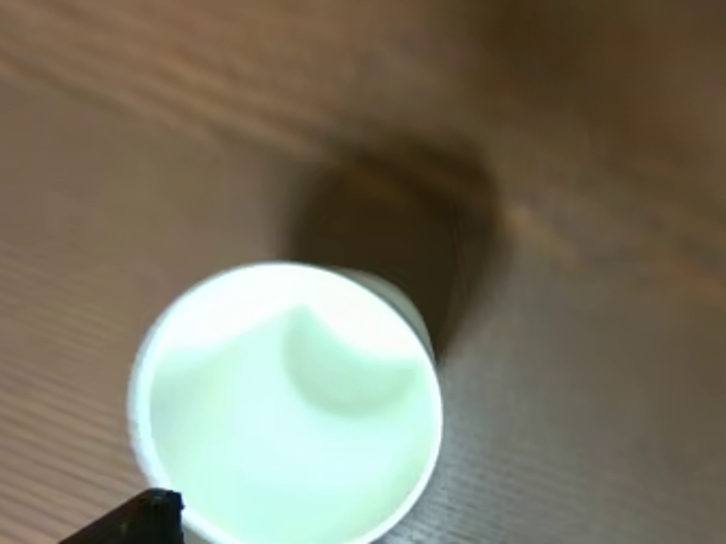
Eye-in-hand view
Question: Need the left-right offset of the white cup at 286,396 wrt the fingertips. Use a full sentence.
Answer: I need to move sideways to line up with the white cup at 286,396, and the move is 53 mm to the left.

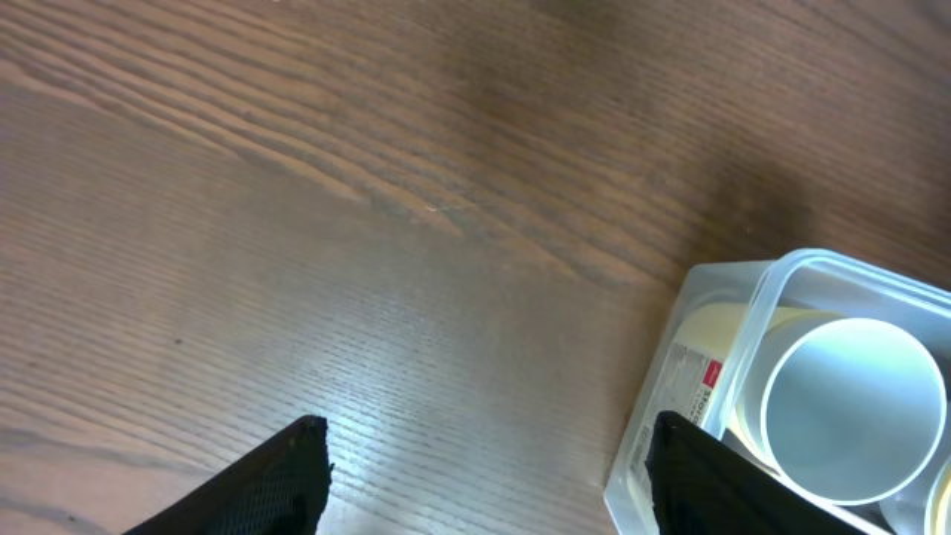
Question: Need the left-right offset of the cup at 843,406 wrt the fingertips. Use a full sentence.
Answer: I need to move sideways to line up with the cup at 843,406, and the move is 175 mm to the right.

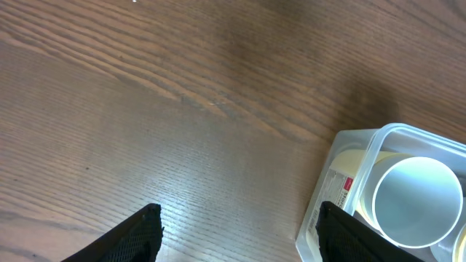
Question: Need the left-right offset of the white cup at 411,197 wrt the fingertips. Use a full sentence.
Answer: I need to move sideways to line up with the white cup at 411,197, and the move is 175 mm to the right.

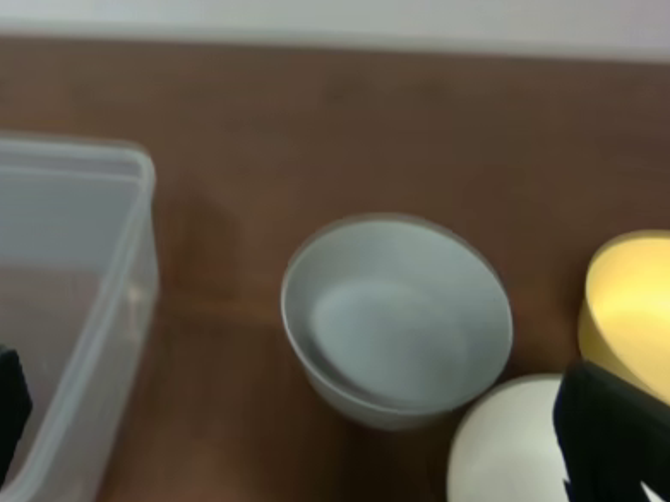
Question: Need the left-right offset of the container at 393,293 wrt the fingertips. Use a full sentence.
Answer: I need to move sideways to line up with the container at 393,293, and the move is 68 mm to the right.

